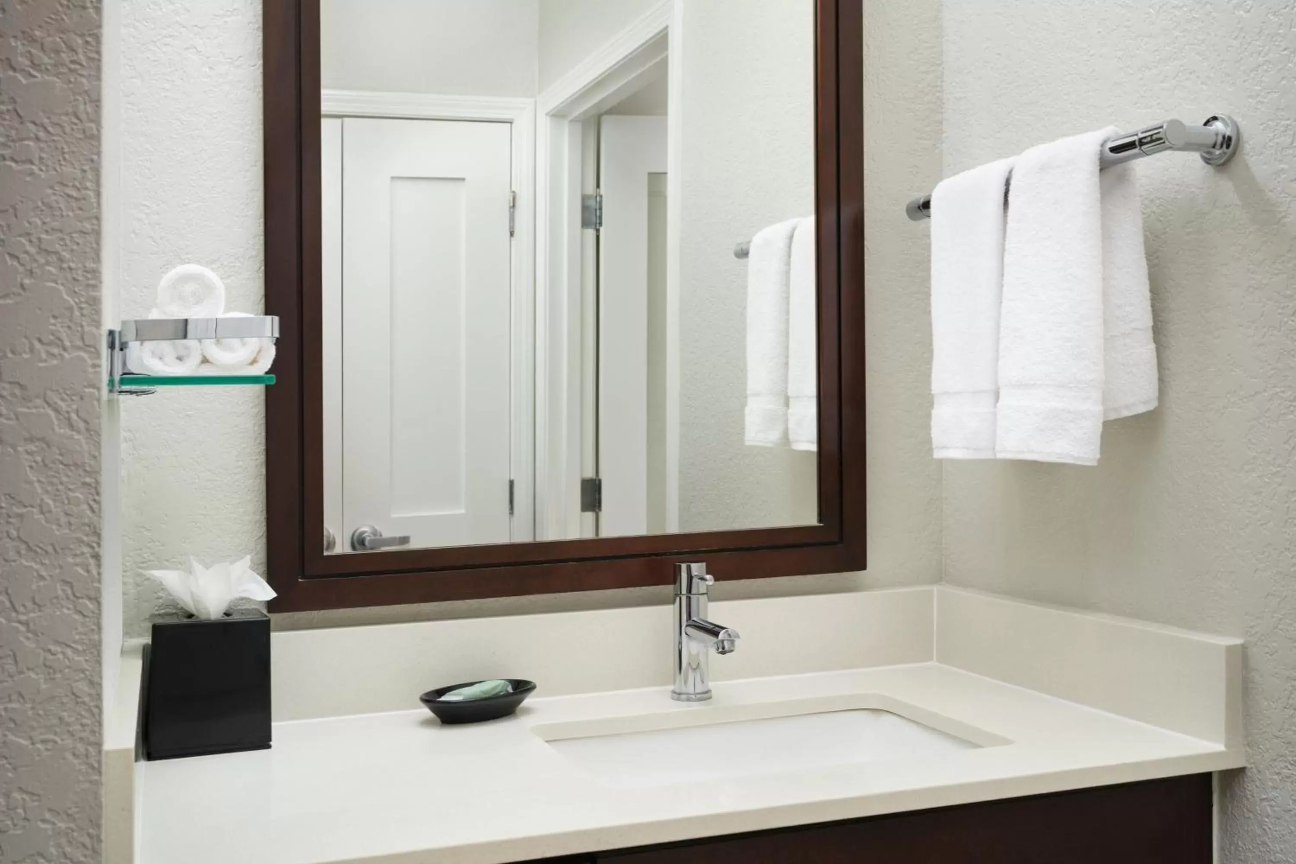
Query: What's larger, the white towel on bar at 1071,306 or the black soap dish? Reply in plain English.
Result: The white towel on bar.
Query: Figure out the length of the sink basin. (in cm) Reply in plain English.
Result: 47 centimetres, roughly.
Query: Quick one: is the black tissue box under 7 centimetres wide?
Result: No
